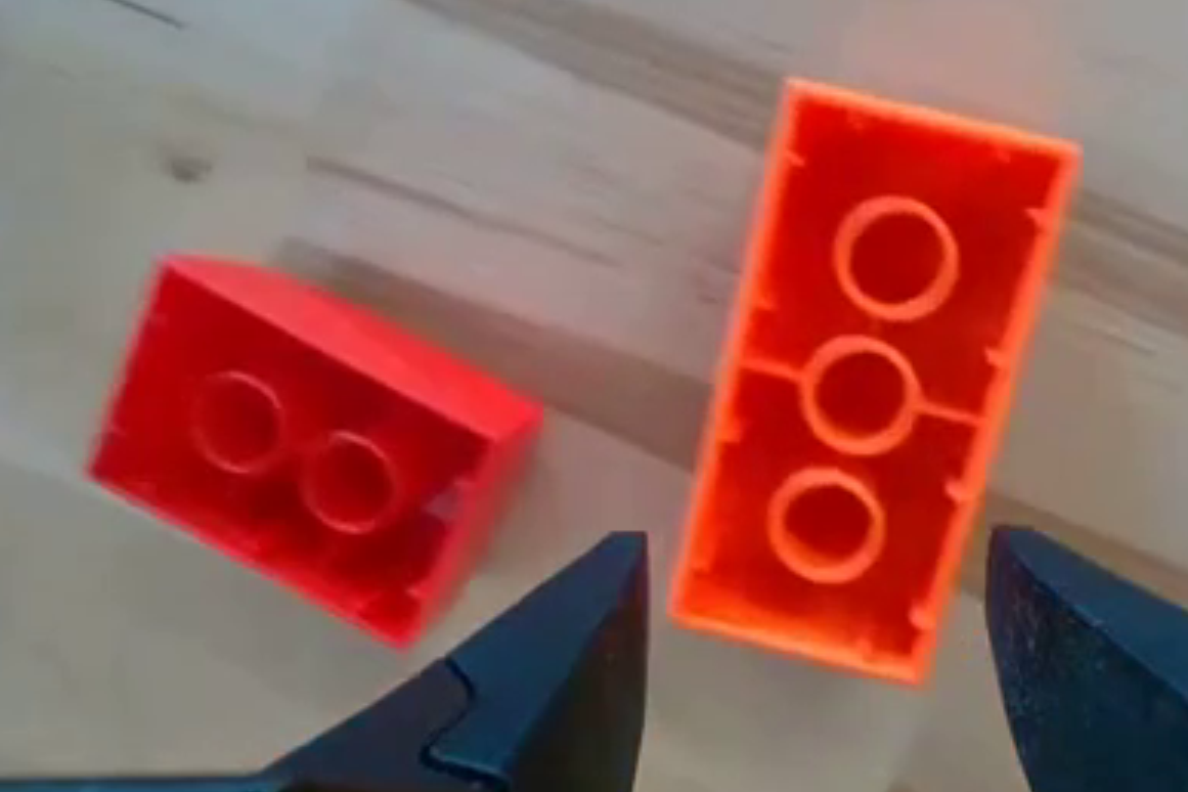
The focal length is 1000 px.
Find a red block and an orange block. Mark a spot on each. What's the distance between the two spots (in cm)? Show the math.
Red block: at (311, 446), depth: about 12.4 cm
Orange block: at (876, 419), depth: about 11.4 cm
Gap across the image: about 6.9 cm
Depth gap = 12.4 - 11.4 = 1.0 cm
Total distance = sqrt(gap across the image^2 + depth gap^2) = sqrt(6.9^2 + 1.0^2) = 7.0 cm
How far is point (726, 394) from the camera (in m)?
0.11
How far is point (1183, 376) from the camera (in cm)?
12.8
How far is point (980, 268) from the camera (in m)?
0.11
